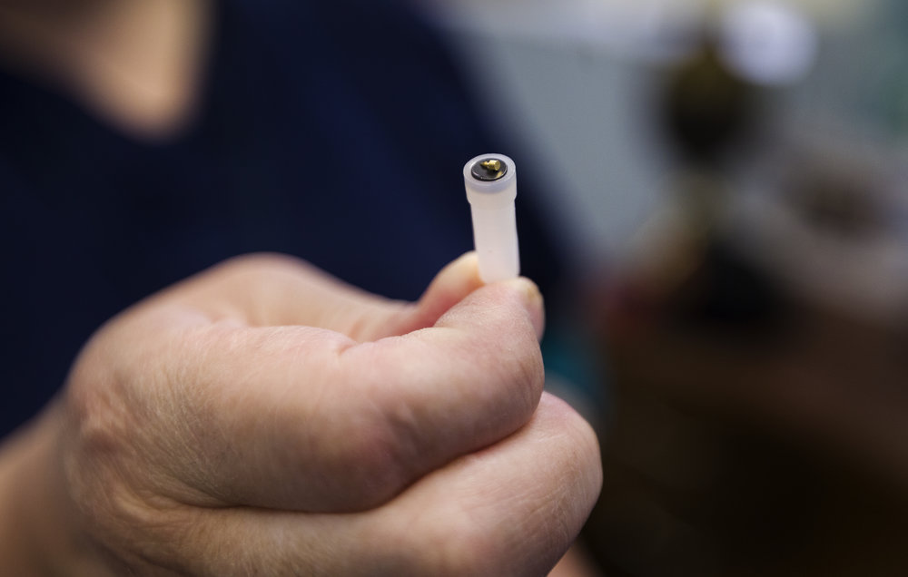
Input: Need depth of the small cylindrical tube at pixel (493,215) from the camera. (in centimetres) Roughly is fine.
Output: 16
